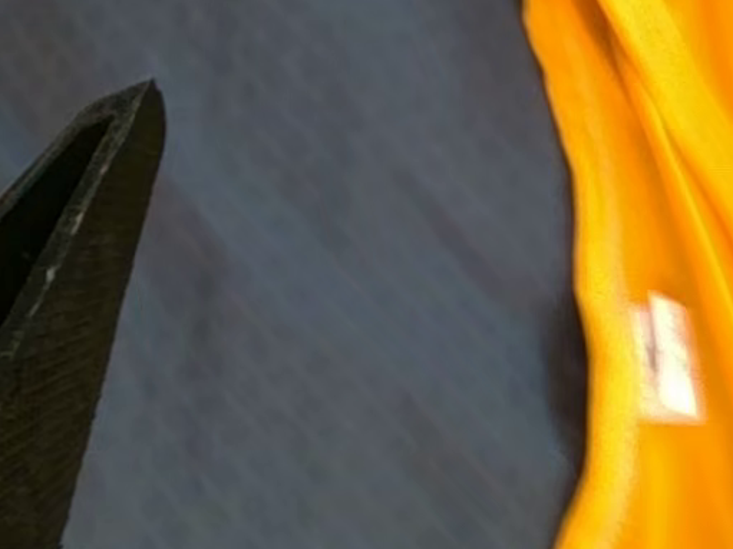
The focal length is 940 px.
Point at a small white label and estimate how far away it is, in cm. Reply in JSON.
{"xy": [661, 321], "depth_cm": 20.2}
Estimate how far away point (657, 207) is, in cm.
21.0
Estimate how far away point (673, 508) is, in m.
0.195
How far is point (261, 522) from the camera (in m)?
0.198
